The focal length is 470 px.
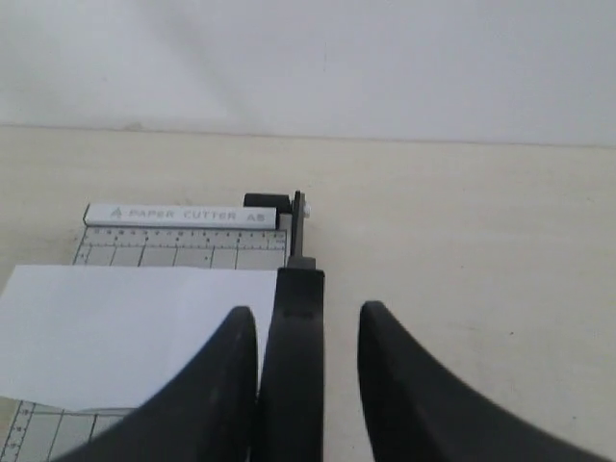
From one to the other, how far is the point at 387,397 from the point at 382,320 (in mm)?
20

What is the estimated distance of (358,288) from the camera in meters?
0.41

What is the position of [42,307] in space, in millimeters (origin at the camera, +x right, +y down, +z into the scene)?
(-198, 72, 359)

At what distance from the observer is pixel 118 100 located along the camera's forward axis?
0.50 m

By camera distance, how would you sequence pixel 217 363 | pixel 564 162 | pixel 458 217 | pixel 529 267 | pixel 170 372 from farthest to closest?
pixel 564 162 > pixel 458 217 > pixel 529 267 > pixel 170 372 > pixel 217 363

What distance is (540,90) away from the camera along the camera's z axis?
45.9cm

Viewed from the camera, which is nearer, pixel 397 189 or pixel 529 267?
pixel 529 267

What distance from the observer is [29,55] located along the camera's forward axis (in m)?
0.46

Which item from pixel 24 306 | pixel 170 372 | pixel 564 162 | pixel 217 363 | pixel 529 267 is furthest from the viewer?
pixel 564 162

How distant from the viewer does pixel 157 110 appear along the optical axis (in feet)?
1.66

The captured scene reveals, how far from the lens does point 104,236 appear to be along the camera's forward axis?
0.40 meters

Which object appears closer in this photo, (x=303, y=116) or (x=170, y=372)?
(x=170, y=372)

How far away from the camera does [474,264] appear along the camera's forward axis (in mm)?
424

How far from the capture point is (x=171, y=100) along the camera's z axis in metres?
0.49

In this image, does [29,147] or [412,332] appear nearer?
[412,332]

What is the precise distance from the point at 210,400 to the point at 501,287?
0.38m

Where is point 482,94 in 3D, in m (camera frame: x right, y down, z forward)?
(0.172, -0.113, 0.466)

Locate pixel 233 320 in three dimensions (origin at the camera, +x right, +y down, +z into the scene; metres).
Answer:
(-0.016, 0.025, 0.107)

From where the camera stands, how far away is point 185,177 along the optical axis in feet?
1.60

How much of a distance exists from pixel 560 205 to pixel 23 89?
21.72 inches

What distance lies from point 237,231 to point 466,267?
8.03 inches

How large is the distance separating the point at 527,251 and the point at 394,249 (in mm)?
120

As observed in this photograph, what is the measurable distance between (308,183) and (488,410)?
0.42m
